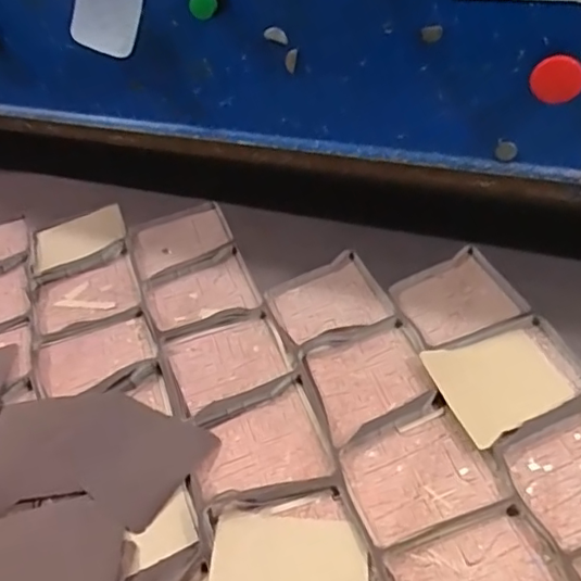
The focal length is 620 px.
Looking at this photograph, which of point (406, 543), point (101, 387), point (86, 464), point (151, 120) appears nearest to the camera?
point (406, 543)

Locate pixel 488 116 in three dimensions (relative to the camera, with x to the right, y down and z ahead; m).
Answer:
(0.177, -0.156, 0.552)

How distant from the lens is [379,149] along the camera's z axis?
602 millimetres

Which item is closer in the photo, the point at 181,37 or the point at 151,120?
the point at 181,37

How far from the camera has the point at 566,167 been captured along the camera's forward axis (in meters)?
0.556

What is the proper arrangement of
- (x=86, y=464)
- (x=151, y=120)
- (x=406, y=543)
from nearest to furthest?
1. (x=406, y=543)
2. (x=86, y=464)
3. (x=151, y=120)

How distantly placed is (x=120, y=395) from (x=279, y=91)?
1.072ft

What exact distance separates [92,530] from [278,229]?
1.191 ft

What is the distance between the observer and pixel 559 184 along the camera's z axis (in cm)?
55.6

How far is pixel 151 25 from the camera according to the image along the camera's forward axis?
595mm

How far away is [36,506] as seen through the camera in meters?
0.484

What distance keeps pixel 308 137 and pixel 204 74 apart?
0.406 feet

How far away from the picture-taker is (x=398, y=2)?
50.9 cm

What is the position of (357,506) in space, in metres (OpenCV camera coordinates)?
(0.050, 0.161, 0.469)

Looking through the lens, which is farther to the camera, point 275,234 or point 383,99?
point 275,234

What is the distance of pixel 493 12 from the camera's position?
492 mm

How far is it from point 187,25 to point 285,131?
0.461 ft

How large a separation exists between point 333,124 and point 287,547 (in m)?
0.384

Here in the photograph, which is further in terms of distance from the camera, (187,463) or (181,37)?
(181,37)

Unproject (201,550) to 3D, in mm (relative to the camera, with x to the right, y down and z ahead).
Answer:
(-64, 186, 449)

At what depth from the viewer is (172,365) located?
58.6 centimetres

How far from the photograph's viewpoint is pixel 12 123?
0.736m

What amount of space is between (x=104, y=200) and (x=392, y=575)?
0.552 m
